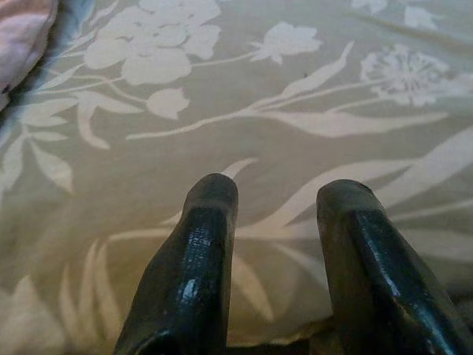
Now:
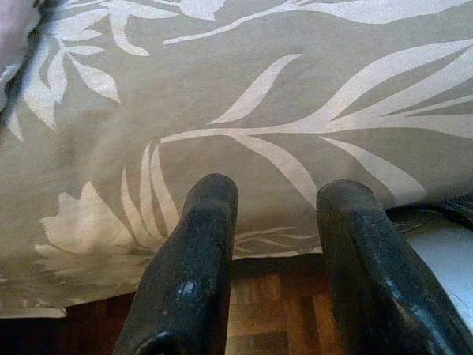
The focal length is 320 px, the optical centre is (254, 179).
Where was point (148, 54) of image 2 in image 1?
[108, 147]
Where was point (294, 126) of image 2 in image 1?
[247, 230]
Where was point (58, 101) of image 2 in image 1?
[9, 187]
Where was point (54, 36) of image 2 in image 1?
[19, 120]
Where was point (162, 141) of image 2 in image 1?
[111, 238]
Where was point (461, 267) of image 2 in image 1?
out of view
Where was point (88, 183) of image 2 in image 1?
[26, 277]
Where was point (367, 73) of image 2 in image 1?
[319, 183]
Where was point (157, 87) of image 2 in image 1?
[113, 181]
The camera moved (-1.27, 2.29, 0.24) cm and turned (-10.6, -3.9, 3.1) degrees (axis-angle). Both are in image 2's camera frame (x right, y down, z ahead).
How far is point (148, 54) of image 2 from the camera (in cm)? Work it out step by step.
In image 1: (108, 147)
Lens distortion: small
Without the rotation = (108, 147) rotated by (10.6, 3.9, -3.1) degrees = (126, 95)
Disparity in y = 95 - 54 = 41 px
Pixels from centre = 95 - 179 = -84 px
Depth = (focal length * move down - pixels from centre * move ahead) / disparity = (320 * 2.29 - (-84) * 0.24) / 41 = (732.8 - (-20.16)) / 41 = 752.96 / 41 = 18.4 cm
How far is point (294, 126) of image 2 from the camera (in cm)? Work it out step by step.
In image 1: (247, 230)
Lens distortion: small
Without the rotation = (247, 230) rotated by (10.6, 3.9, -3.1) degrees = (270, 170)
Disparity in y = 170 - 126 = 44 px
Pixels from centre = 170 - 179 = -9 px
Depth = (focal length * move down - pixels from centre * move ahead) / disparity = (320 * 2.29 - (-9) * 0.24) / 44 = (732.8 - (-2.16)) / 44 = 734.96 / 44 = 16.7 cm
